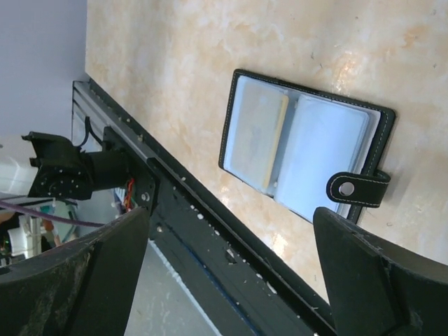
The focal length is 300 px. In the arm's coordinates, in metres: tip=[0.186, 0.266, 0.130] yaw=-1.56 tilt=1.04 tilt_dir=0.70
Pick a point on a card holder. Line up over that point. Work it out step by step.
Card holder: at (305, 136)
Going straight down, the gripper lands at: (346, 183)
Offset right in the picture ≈ -0.032 m
Offset up in the picture ≈ 0.034 m
Picture right, in the arm's axes = (cos(yaw), sin(yaw)) = (cos(-1.56), sin(-1.56)) = (0.011, -1.000)
Picture up, in the arm's axes = (-sin(yaw), cos(yaw)) = (1.000, 0.011)
Move = offset right × picture right + offset up × picture up = -0.032 × (0.011, -1.000) + 0.034 × (1.000, 0.011) = (0.034, 0.032) m
Goal = tip + move = (0.186, 0.266) + (0.034, 0.032) = (0.220, 0.298) m
Length of the move = √(0.034² + 0.032²) = 0.047 m
Lined up before moving (within 0.02 m)? 0.047 ≥ 0.02, so no
